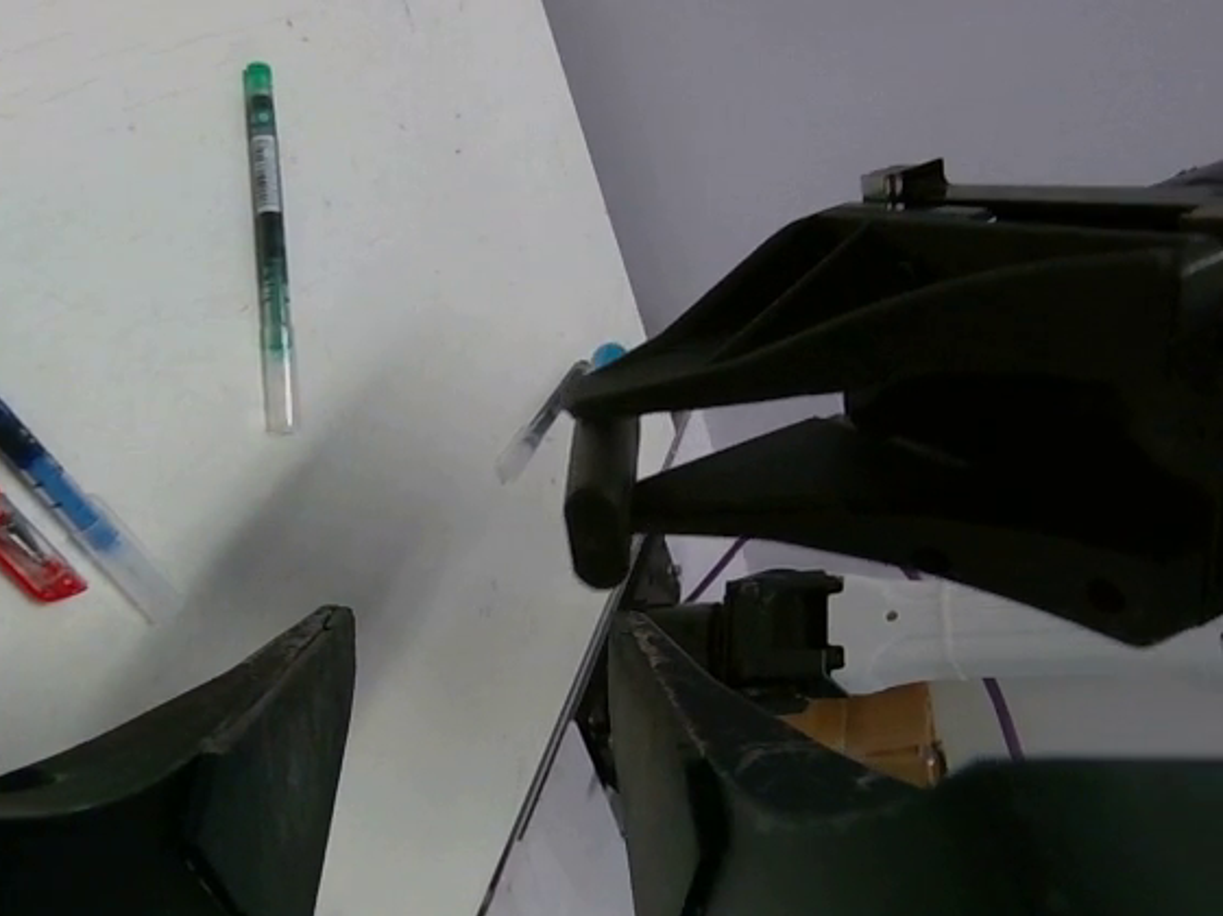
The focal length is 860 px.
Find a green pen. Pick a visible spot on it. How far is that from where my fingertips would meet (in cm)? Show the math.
Where the fingertips would meet: pixel (478, 628), depth ~ 14.9 cm
Green pen: pixel (267, 184), depth ~ 32.5 cm
Forward = object depth - fingertip depth = 32.5 - 14.9 = 17.6 cm
Right of the fingertips ~ -8.7 cm
Down from the fingertips ~ -14.9 cm
Straight-line distance = sqrt(forward**2 + right**2 + down**2) = sqrt(17.6**2 + (-8.7)**2 + (-14.9)**2) = 24.6 cm
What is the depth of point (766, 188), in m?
0.664
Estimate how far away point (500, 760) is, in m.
0.454
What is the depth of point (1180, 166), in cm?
57.6
